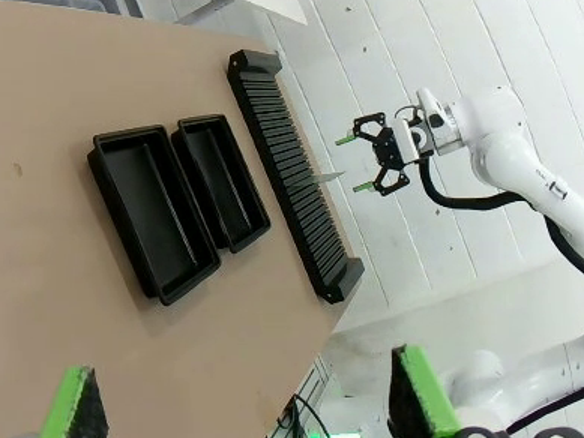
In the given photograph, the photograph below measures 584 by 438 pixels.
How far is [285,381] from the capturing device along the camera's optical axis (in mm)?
764

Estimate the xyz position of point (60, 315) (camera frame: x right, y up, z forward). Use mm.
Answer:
(-203, -87, 445)

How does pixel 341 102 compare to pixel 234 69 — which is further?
pixel 341 102

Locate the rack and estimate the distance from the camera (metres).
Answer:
(292,174), 0.991 metres

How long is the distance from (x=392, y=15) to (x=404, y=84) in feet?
0.928

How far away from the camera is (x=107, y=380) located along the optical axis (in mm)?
466

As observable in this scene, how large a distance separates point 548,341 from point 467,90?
103.0cm

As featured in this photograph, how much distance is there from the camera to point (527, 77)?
1.892 metres

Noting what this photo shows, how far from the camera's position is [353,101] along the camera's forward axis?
7.061 ft

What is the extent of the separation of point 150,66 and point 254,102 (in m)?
0.260

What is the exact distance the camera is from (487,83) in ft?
6.408

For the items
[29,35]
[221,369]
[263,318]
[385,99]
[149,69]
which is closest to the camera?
[29,35]

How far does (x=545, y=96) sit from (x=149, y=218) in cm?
176.6

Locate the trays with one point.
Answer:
(150, 216)

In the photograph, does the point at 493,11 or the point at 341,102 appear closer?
the point at 493,11

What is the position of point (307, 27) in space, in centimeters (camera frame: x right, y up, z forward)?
(6.8, 79.3, 216.0)

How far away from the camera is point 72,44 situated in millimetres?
575

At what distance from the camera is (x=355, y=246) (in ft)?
7.271

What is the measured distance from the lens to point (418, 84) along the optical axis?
6.735 ft
